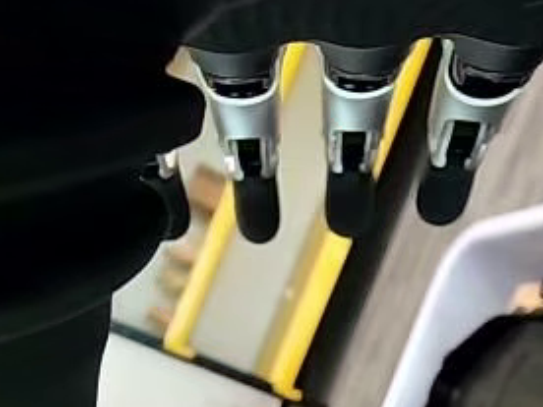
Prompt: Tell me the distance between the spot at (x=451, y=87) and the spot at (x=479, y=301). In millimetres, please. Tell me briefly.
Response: They're about 371 mm apart.

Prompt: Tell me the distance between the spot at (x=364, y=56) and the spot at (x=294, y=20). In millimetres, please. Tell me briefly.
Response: They're about 39 mm apart.

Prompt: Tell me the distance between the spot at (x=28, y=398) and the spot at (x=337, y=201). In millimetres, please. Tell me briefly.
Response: They're about 124 mm apart.

